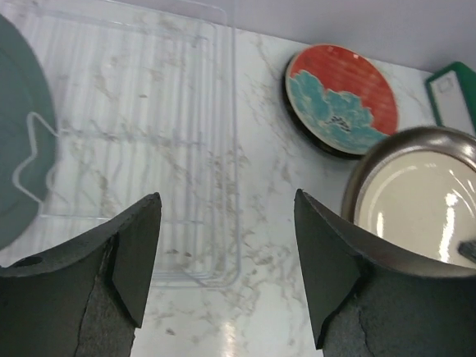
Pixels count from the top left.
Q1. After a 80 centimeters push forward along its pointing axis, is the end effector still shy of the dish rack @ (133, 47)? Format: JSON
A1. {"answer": false}

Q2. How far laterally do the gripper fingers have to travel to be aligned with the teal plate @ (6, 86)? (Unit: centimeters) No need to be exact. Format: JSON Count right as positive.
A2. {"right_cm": -22}

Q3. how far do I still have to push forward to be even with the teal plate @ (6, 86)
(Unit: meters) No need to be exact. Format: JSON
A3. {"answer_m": 0.18}

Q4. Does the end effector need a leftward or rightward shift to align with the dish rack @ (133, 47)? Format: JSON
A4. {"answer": "left"}

